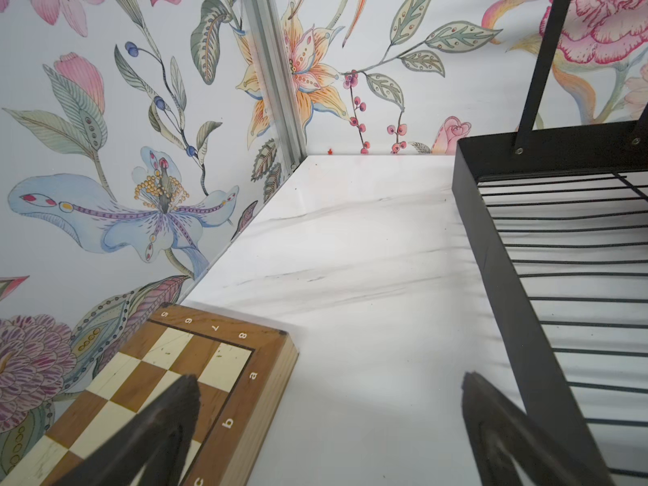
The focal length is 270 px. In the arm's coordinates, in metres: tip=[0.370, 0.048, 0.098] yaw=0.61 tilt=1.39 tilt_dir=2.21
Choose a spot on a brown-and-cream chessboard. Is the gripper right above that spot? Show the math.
Brown-and-cream chessboard: pixel (238, 357)
Where the gripper would land: (355, 478)
Error right in the image ≈ -0.070 m
Error up in the image ≈ 0.055 m
Image right, in the arm's axes = (cos(yaw), sin(yaw)) = (cos(0.61), sin(0.61)) = (0.820, 0.573)
Image up, in the arm's axes = (-sin(yaw), cos(yaw)) = (-0.573, 0.820)
Move = error right × image right + error up × image up = -0.070 × (0.820, 0.573) + 0.055 × (-0.573, 0.820) = (-0.089, 0.005) m
Target = tip + move = (0.370, 0.048) + (-0.089, 0.005) = (0.281, 0.053) m
Distance to move = √((-0.089)² + 0.005²) = 0.089 m
Lined up (within 0.02 m)? 0.089 ≥ 0.02, so no
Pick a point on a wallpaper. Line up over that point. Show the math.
Wallpaper: pixel (111, 176)
Where the gripper would land: (355, 478)
Error right in the image ≈ -0.209 m
Error up in the image ≈ 0.202 m
Image right, in the arm's axes = (cos(yaw), sin(yaw)) = (cos(0.61), sin(0.61)) = (0.820, 0.573)
Image up, in the arm's axes = (-sin(yaw), cos(yaw)) = (-0.573, 0.820)
Move = error right × image right + error up × image up = -0.209 × (0.820, 0.573) + 0.202 × (-0.573, 0.820) = (-0.287, 0.046) m
Target = tip + move = (0.370, 0.048) + (-0.287, 0.046) = (0.083, 0.094) m
Distance to move = √((-0.287)² + 0.046²) = 0.291 m
Lined up before moving (within 0.02 m)? 0.291 ≥ 0.02, so no
